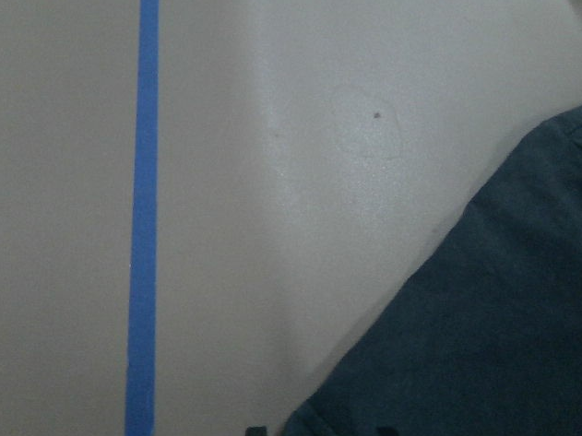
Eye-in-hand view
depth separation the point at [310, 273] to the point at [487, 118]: 63 millimeters
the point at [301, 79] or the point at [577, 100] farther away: the point at [577, 100]
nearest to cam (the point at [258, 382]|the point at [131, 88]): the point at [258, 382]
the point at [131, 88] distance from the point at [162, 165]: 47 millimeters
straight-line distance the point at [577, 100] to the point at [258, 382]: 266 millimeters
